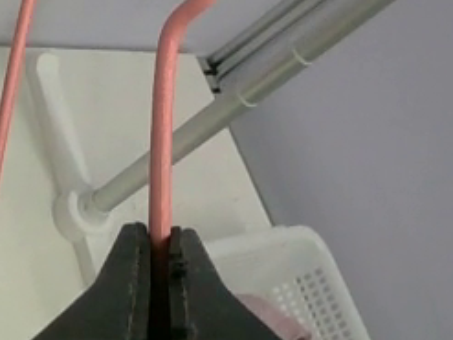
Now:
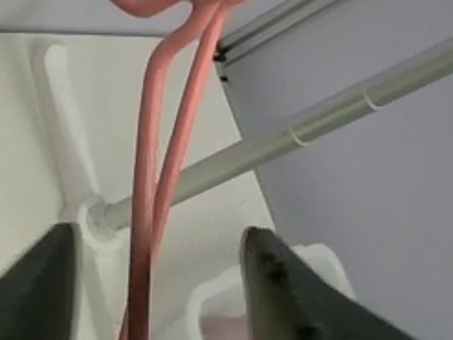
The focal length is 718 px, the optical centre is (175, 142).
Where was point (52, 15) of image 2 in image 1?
[41, 28]
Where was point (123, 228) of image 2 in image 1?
[107, 206]
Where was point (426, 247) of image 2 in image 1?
[414, 230]
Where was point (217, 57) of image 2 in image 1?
[209, 71]
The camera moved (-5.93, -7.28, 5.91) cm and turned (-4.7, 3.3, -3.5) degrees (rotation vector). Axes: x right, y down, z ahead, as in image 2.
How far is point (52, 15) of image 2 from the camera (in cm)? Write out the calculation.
Same point in image 1: (41, 28)
Lens distortion: small
With the camera's turn undone = (41, 28) rotated by (4.7, -3.3, 3.5) degrees = (4, -45)
Disparity in y = -45 - 15 = -60 px
Pixels from centre = -45 - 142 = -187 px
Depth = (focal length * move down - pixels from centre * move ahead) / disparity = (718 * (-7.28) - (-187) * 5.91) / (-60) = (-5227.04 - (-1105.17)) / (-60) = -4121.87 / (-60) = 68.7 cm
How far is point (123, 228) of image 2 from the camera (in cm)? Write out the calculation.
Same point in image 1: (107, 206)
Lens distortion: small
With the camera's turn undone = (107, 206) rotated by (4.7, -3.3, 3.5) degrees = (63, 142)
Disparity in y = 142 - 228 = -86 px
Pixels from centre = 142 - 142 = 0 px
Depth = (focal length * move down - pixels from centre * move ahead) / disparity = (718 * (-7.28) - 0 * 5.91) / (-86) = (-5227.04 - 0) / (-86) = -5227.04 / (-86) = 60.8 cm
